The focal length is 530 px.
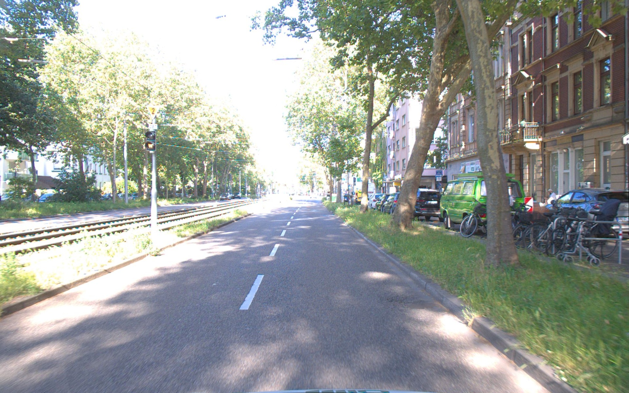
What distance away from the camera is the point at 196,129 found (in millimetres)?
66601

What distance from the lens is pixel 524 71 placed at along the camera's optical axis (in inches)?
1260

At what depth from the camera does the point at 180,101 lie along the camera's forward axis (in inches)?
2375

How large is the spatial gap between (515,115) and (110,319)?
105 ft

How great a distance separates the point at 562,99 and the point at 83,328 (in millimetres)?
27824

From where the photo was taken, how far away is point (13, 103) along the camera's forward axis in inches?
1615

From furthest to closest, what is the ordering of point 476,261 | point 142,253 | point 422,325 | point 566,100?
1. point 566,100
2. point 142,253
3. point 476,261
4. point 422,325

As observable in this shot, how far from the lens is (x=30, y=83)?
1515 inches

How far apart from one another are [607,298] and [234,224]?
64.3ft

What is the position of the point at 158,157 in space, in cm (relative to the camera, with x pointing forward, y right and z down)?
(7818, -2385, -509)

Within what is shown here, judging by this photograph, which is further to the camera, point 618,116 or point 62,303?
point 618,116

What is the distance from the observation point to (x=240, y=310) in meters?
6.90

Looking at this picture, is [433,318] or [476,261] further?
[476,261]

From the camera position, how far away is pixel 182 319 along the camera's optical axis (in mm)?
6349

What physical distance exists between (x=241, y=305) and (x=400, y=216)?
1239 cm

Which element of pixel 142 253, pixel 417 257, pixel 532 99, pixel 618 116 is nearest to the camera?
pixel 417 257

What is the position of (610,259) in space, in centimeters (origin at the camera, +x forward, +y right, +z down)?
(1160, 638, 138)

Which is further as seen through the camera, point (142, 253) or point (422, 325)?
point (142, 253)

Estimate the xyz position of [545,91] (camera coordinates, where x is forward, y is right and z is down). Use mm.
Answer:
(30047, 12814, -5535)

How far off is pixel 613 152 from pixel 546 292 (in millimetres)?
19412

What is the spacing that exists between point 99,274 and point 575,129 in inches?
964

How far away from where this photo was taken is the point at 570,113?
2718 centimetres

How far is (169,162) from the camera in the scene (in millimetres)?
74136
